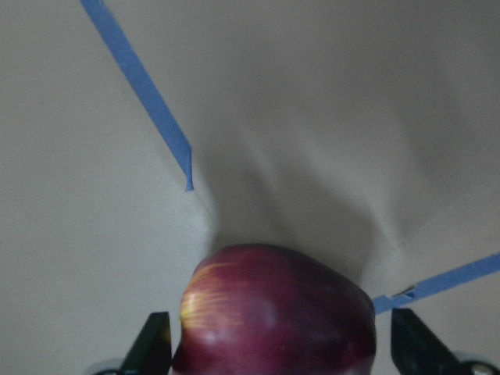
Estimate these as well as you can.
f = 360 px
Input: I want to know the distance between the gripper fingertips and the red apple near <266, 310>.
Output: It measures 3.1 cm.
